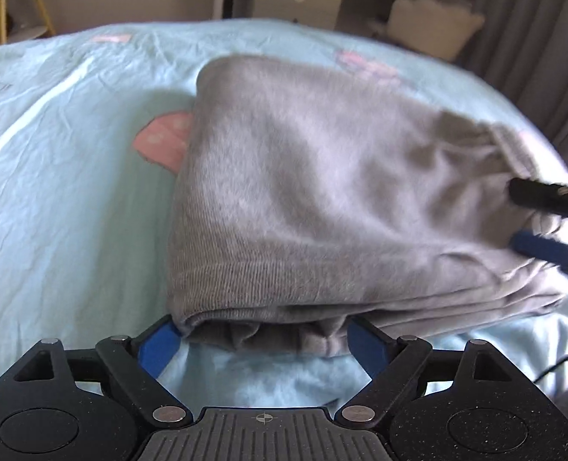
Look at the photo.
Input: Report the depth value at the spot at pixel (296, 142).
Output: about 207 millimetres
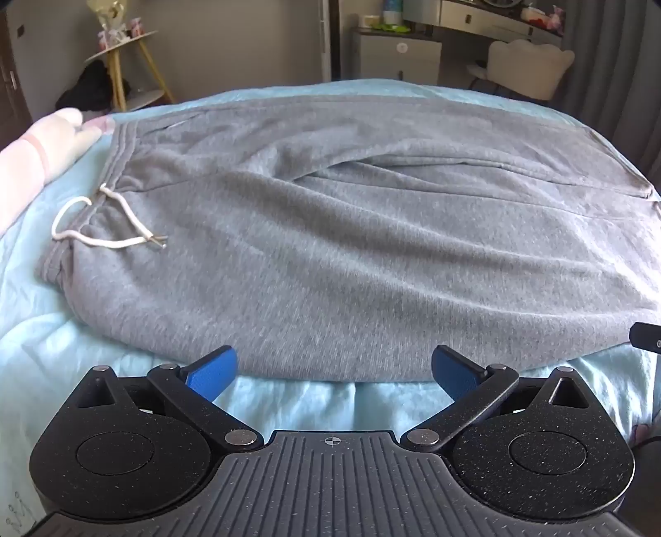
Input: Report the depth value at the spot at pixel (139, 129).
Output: about 383 millimetres
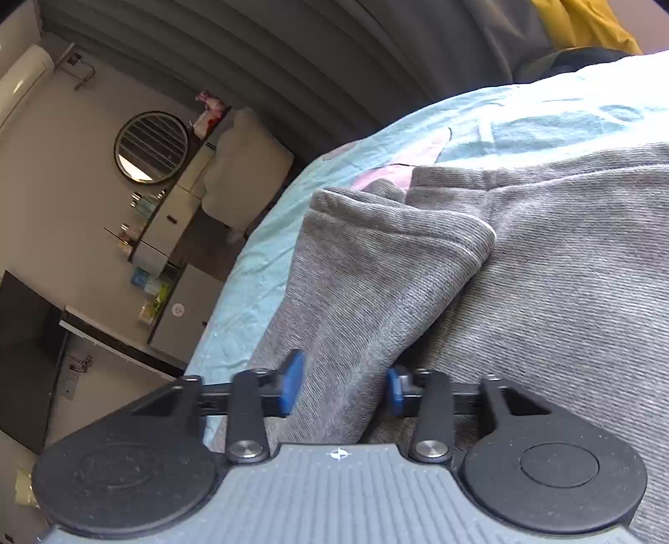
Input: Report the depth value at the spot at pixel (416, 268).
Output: about 128 millimetres
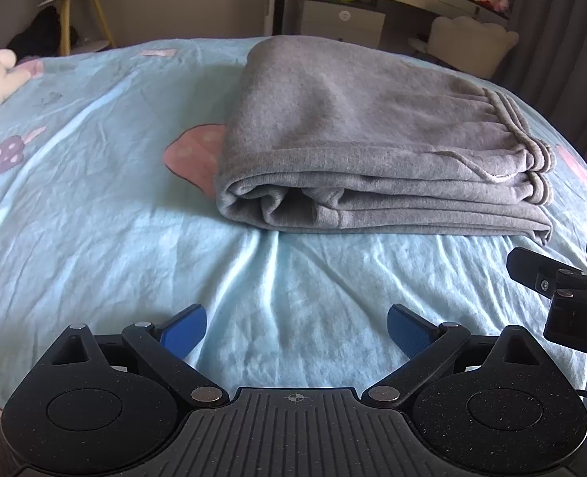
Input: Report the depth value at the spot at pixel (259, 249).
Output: about 197 millimetres
